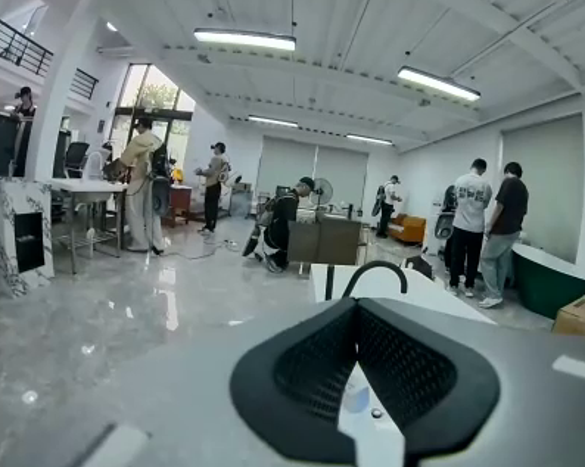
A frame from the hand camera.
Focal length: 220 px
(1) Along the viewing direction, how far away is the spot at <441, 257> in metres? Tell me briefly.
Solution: 4.18 meters, roughly.
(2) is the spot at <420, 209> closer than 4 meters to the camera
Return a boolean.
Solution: False
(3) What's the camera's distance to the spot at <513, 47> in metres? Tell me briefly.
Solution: It's about 1.10 meters away.
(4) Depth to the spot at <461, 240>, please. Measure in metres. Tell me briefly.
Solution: 2.23 meters.
